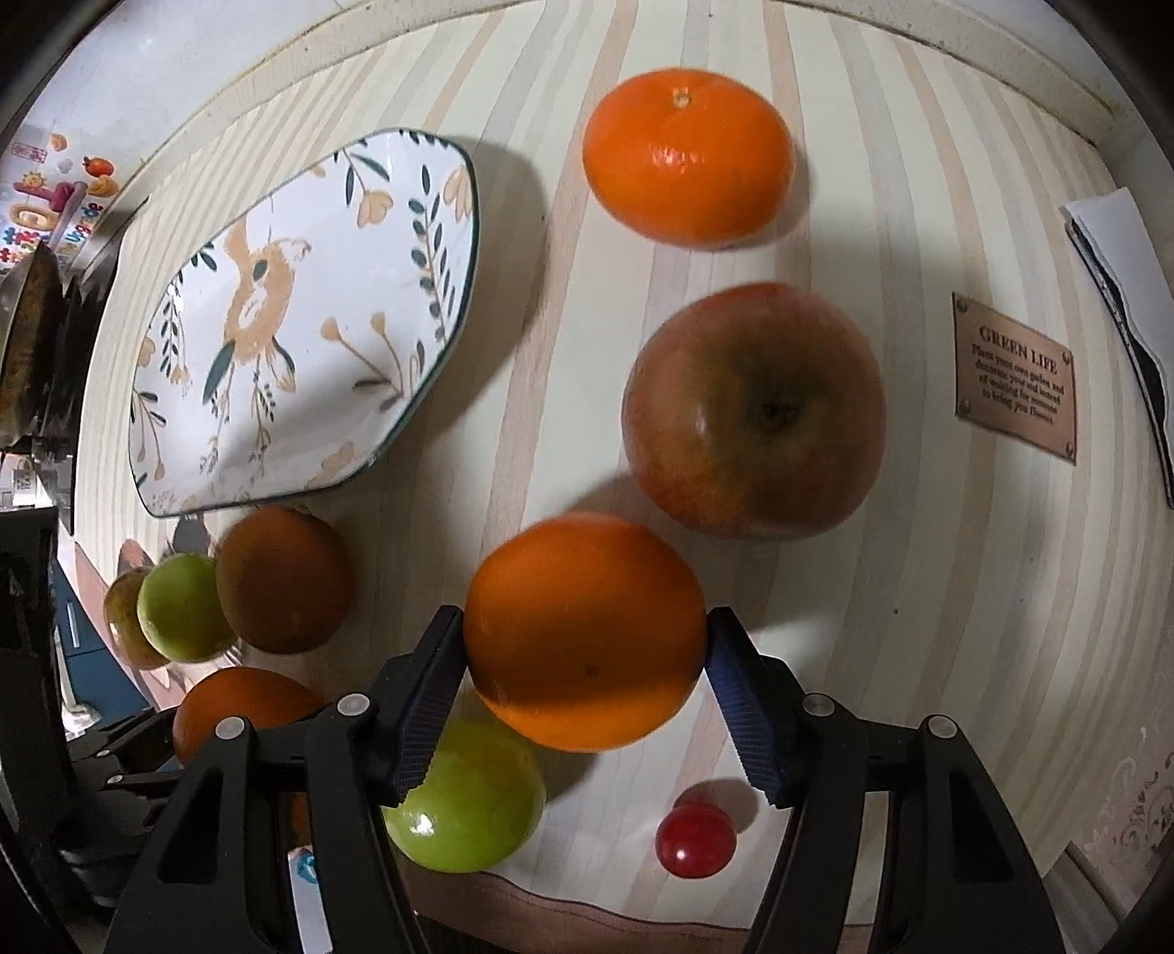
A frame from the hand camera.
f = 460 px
Question: Treating the picture as a map oriented with south at the top, which is further south: the red apple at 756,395 or the tangerine at 585,614?
Answer: the red apple

Question: If something is placed just right of the green fruit at 478,803 in the picture, is it on the side of the green fruit at 478,803 that faces the red apple?
Answer: yes

